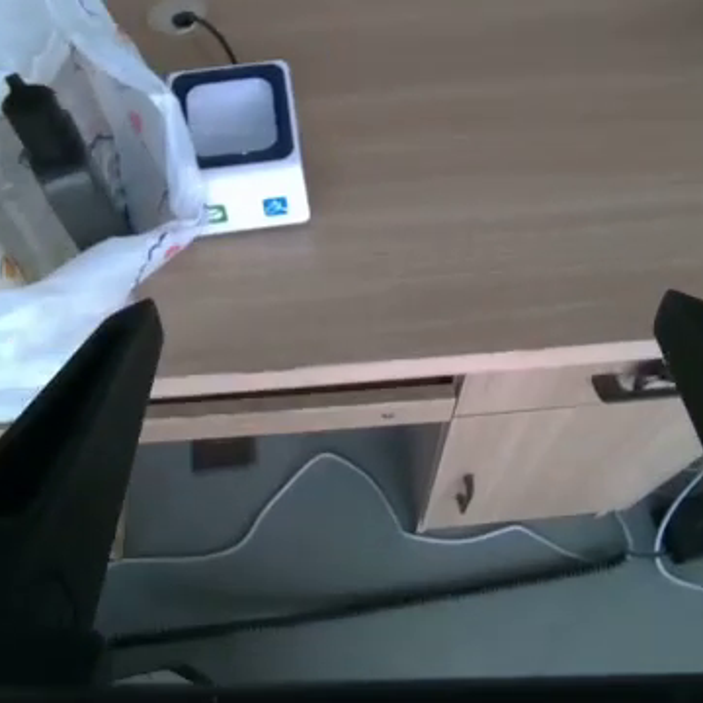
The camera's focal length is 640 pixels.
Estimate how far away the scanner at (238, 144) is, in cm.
48.2
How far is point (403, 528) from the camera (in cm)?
109.0
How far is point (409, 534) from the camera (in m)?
1.084
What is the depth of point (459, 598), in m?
1.049
